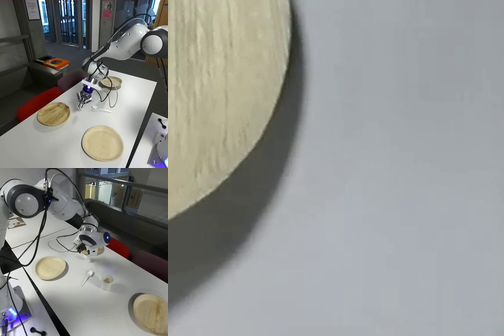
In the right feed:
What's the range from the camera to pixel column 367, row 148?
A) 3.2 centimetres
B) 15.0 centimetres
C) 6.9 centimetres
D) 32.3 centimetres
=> D)
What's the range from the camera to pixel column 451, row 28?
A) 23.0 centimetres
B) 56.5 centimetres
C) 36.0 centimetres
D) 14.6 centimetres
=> C)
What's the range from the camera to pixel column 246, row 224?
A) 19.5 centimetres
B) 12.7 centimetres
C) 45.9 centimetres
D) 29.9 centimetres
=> D)
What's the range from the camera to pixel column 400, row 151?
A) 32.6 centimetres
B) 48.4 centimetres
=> A)
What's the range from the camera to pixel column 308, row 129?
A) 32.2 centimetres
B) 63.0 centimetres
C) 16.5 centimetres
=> A)
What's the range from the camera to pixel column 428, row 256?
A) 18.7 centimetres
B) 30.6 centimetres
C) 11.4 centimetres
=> B)
